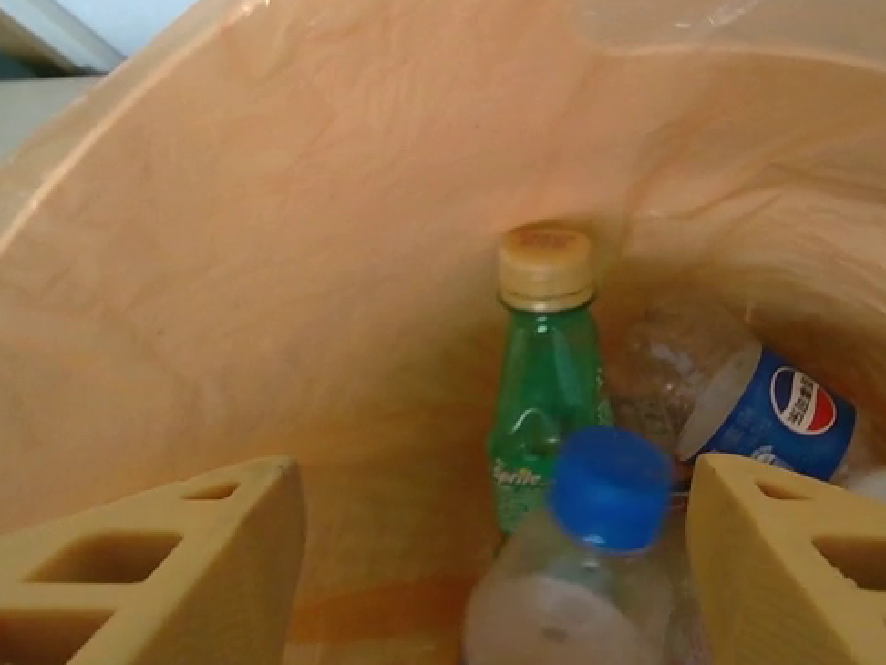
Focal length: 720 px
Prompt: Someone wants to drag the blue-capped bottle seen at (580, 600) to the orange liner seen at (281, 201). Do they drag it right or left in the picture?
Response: left

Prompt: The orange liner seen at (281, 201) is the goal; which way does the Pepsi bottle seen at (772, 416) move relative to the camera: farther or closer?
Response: closer

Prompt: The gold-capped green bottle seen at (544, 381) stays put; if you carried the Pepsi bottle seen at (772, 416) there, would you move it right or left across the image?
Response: left

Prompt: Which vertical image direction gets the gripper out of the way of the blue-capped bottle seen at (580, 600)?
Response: up

